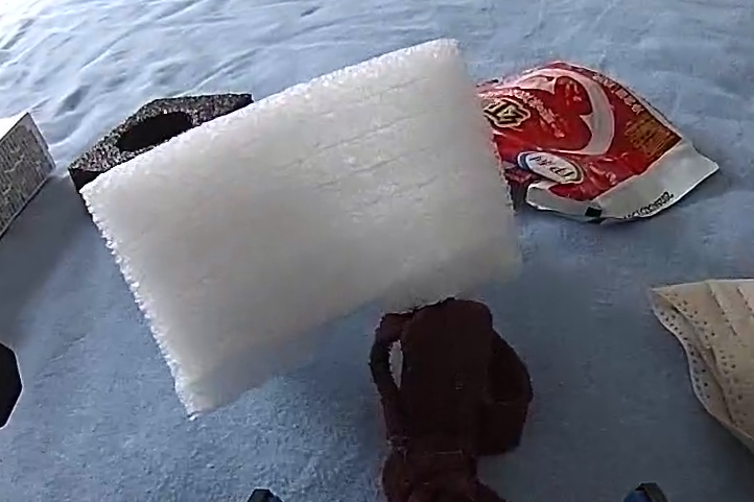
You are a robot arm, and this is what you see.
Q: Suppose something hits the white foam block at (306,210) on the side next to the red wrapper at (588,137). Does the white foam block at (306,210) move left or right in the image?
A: left
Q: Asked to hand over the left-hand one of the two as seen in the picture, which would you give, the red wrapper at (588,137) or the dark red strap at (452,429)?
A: the dark red strap
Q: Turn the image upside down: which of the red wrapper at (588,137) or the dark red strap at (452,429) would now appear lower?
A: the red wrapper
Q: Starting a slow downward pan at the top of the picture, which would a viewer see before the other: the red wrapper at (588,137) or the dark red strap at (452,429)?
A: the red wrapper
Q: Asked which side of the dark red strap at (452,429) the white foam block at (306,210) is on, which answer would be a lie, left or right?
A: right
